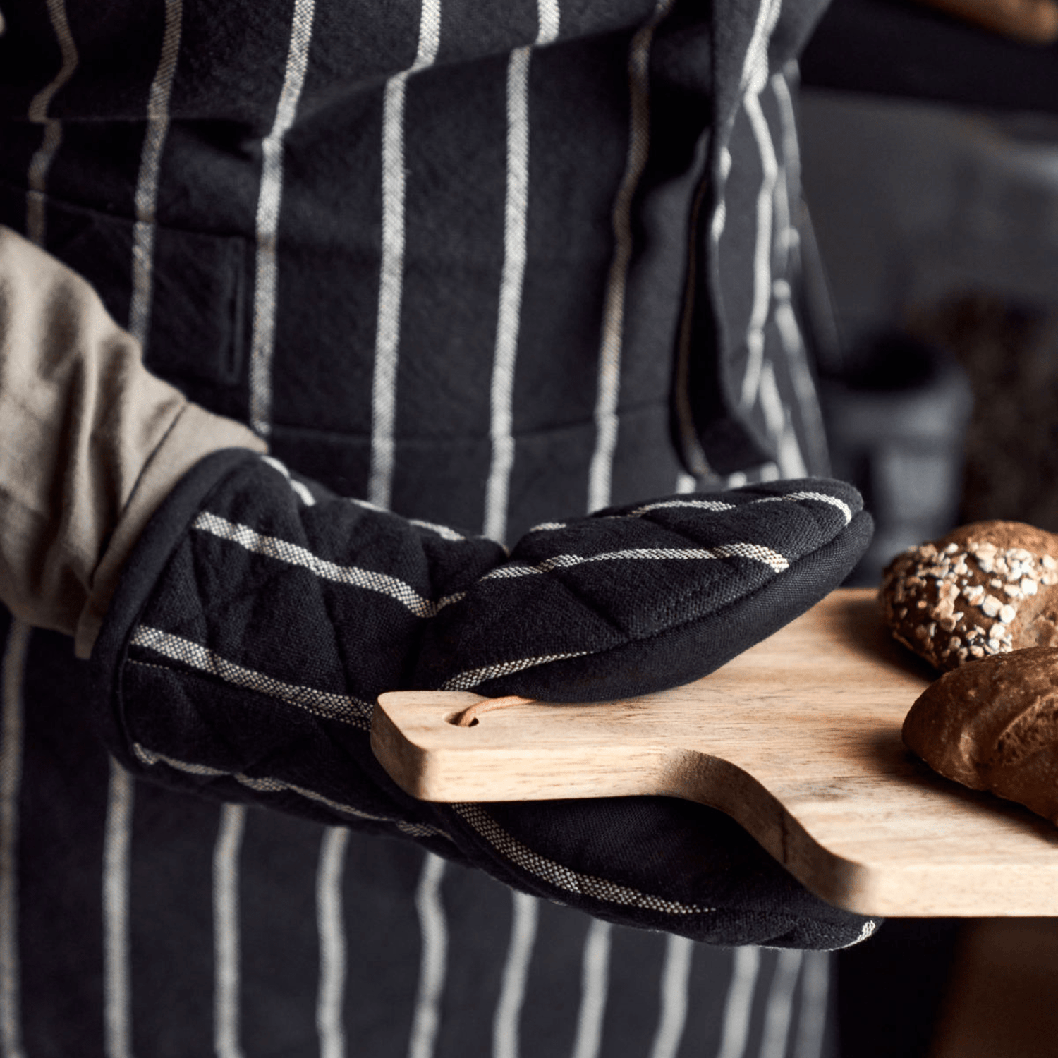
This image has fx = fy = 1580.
- How long do you think the oven mitt near (463, 613) is?
Options: 29.0 centimeters | 63.0 centimeters | 13.4 centimeters
- 29.0 centimeters
